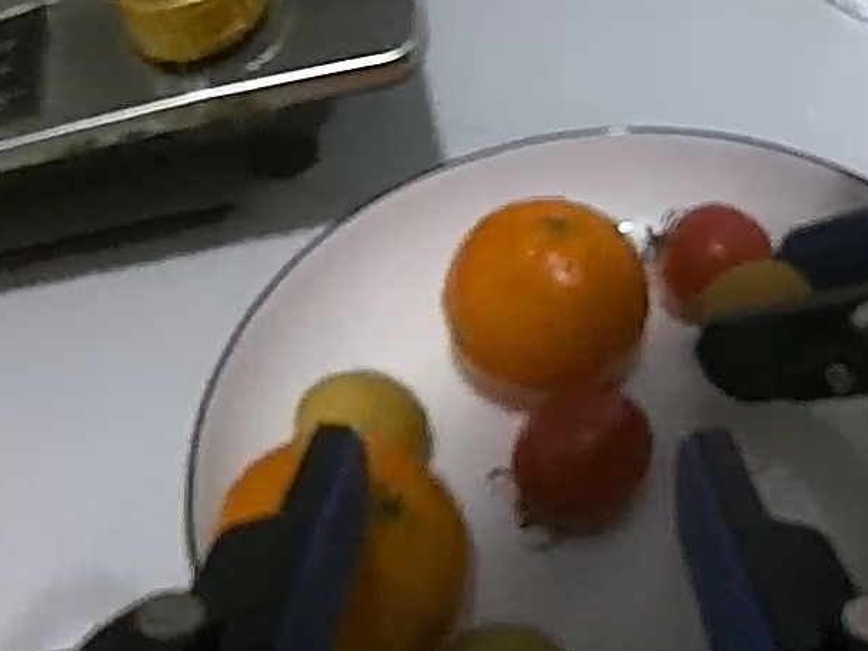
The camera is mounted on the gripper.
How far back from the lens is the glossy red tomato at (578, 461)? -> About 15.7 centimetres from the camera.
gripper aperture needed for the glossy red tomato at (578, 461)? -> It's about 2.6 centimetres across.
